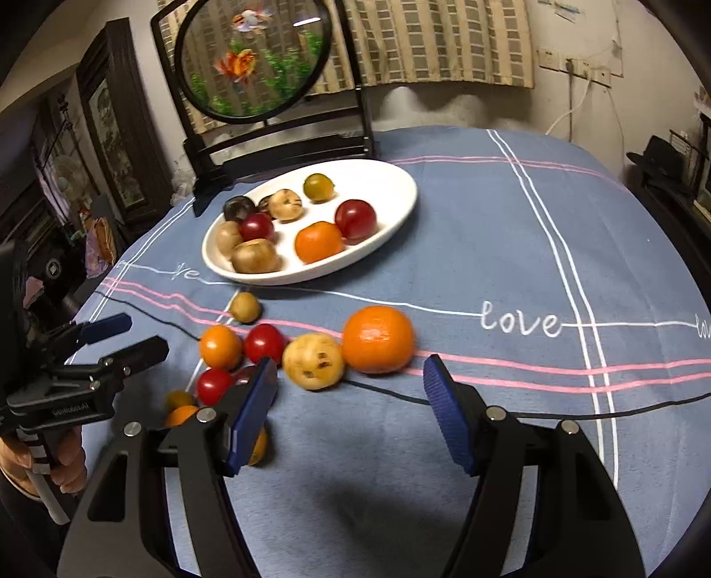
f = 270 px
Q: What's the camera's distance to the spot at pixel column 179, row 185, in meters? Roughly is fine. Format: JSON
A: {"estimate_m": 1.25}
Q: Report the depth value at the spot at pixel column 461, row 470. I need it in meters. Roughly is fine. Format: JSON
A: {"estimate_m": 0.12}
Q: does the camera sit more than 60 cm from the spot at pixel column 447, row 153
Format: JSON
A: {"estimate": false}
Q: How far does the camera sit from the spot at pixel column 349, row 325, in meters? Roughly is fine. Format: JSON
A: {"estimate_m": 0.16}
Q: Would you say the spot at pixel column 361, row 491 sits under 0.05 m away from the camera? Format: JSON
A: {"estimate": false}
